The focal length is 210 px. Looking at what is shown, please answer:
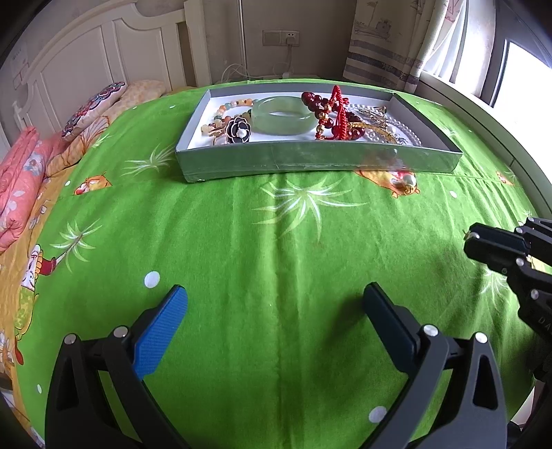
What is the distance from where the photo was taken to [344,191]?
162 mm

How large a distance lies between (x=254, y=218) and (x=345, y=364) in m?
0.108

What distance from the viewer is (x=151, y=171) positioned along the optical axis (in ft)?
0.598

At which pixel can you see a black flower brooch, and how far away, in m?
(238, 130), 0.175 m

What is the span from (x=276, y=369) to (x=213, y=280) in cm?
6.2

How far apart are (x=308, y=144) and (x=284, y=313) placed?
116 mm

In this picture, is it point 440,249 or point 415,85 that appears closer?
point 440,249

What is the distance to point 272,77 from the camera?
802 mm

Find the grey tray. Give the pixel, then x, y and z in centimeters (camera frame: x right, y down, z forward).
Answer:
[311, 162], at (2.9, -5.2, 16.4)

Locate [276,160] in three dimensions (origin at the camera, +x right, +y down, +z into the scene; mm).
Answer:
(1, -51, 159)

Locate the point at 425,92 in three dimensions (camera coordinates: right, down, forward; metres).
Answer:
(0.468, -0.421, 0.436)

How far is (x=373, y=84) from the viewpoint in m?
0.611

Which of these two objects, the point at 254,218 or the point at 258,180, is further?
the point at 258,180

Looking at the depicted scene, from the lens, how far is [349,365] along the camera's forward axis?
0.090m

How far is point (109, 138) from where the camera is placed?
0.245 m

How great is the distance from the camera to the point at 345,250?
130 mm

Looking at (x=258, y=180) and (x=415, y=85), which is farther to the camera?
(x=415, y=85)

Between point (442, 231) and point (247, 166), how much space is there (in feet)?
0.561

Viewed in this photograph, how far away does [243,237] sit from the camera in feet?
0.449

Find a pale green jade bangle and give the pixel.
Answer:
(283, 116)
